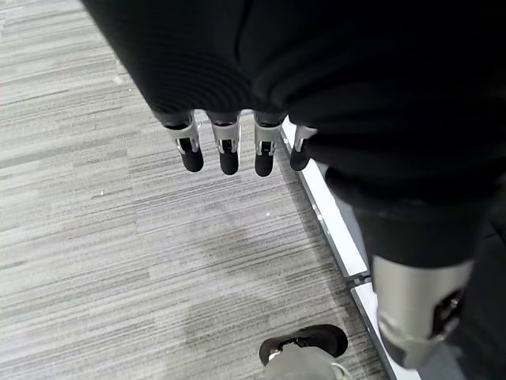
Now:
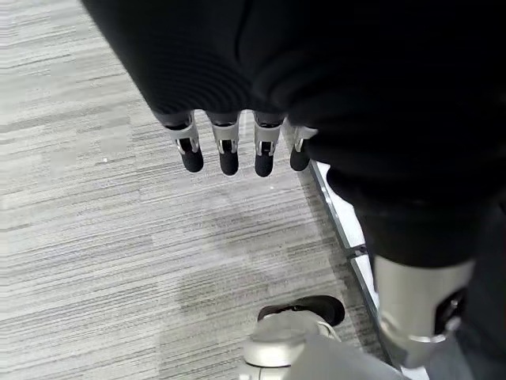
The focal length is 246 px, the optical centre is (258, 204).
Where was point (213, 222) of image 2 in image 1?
[210, 252]
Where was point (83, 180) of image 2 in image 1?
[79, 214]
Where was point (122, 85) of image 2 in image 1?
[119, 118]
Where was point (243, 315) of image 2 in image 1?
[244, 350]
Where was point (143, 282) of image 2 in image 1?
[140, 318]
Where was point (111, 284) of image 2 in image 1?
[106, 322]
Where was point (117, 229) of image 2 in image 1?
[113, 264]
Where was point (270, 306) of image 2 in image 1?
[272, 339]
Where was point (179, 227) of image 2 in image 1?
[175, 259]
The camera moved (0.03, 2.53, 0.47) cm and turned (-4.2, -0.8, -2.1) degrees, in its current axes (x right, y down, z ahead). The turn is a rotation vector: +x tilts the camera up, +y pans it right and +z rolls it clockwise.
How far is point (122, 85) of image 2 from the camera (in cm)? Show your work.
In image 1: (119, 118)
Lens distortion: small
Without the rotation = (119, 118) rotated by (4.2, 0.8, 2.1) degrees = (123, 93)
Shift in y = 93 - 85 = 8 px, too small to triangulate
Estimated depth ≈ 79.7 cm
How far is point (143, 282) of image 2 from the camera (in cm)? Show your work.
In image 1: (140, 318)
Lens distortion: small
Without the rotation = (140, 318) rotated by (4.2, 0.8, 2.1) degrees = (144, 292)
Shift in y = 292 - 282 = 10 px
Pixels from centre = 292 - 204 = 88 px
Depth = (focal length × move down - pixels from centre × move ahead) / shift = (246 × 2.53 - 88 × 0.47) / 10 = (622.38 - 41.36) / 10 = 581.02 / 10 = 58.1 cm
